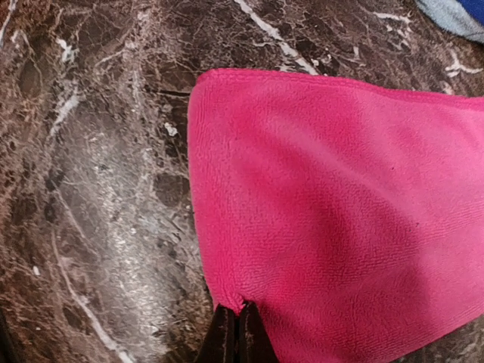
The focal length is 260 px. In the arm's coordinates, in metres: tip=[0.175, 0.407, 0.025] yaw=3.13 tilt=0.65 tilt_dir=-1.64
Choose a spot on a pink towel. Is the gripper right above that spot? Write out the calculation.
Pink towel: at (338, 188)
Spot straight below the gripper: (235, 313)
Offset right in the image ≈ 0.041 m
Offset up in the image ≈ 0.049 m
Image right, in the arm's axes = (cos(yaw), sin(yaw)) = (cos(3.13), sin(3.13)) = (-1.000, 0.012)
Image up, in the arm's axes = (-sin(yaw), cos(yaw)) = (-0.012, -1.000)
Move = offset right × image right + offset up × image up = 0.041 × (-1.000, 0.012) + 0.049 × (-0.012, -1.000) = (-0.042, -0.049) m
Target = tip + move = (0.175, 0.407) + (-0.042, -0.049) = (0.133, 0.358) m
Distance to move = √((-0.042)² + (-0.049)²) = 0.065 m
Lined up (within 0.02 m)? 0.065 ≥ 0.02, so no
